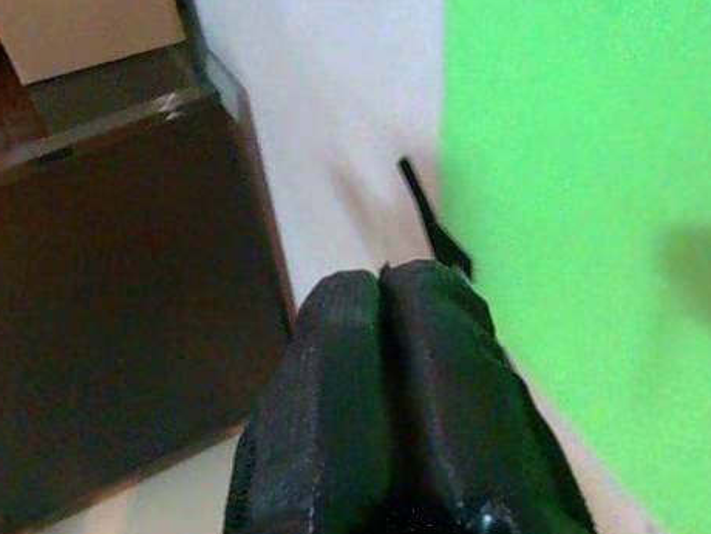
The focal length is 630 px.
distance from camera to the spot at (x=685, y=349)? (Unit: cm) 21.6 centimeters
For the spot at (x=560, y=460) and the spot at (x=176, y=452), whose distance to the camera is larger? the spot at (x=176, y=452)
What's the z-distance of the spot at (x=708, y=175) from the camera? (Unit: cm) 17.7 centimeters
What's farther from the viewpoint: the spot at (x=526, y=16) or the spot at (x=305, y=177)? the spot at (x=305, y=177)
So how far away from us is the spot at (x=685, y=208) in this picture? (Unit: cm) 19.0 centimeters
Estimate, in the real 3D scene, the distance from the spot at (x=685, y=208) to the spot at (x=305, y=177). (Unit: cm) 40.4 centimeters
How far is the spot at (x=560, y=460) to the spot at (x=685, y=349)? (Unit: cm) 17.4 centimeters
